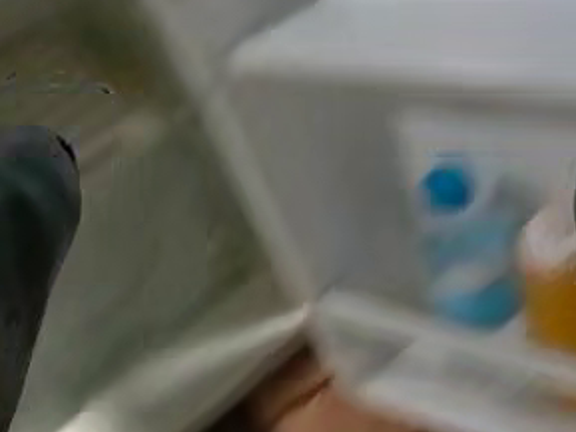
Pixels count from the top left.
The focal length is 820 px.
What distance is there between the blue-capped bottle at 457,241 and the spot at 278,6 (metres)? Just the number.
0.183
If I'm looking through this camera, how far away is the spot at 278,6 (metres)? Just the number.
0.468
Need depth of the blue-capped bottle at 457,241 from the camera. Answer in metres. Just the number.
0.510
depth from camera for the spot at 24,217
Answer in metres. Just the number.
0.085
